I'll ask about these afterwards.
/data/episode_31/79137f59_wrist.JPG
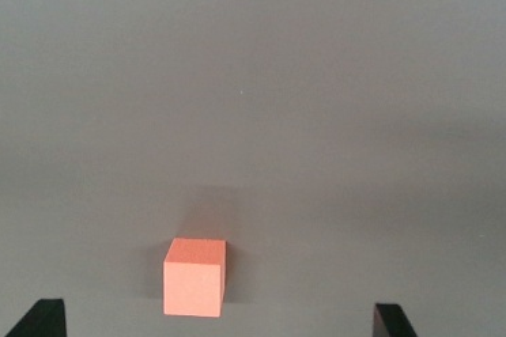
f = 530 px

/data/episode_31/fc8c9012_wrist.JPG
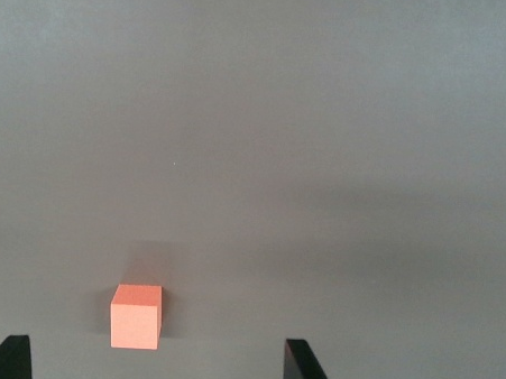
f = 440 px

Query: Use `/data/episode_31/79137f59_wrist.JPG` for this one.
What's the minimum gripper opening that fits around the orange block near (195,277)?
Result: Roughly 6.6cm.
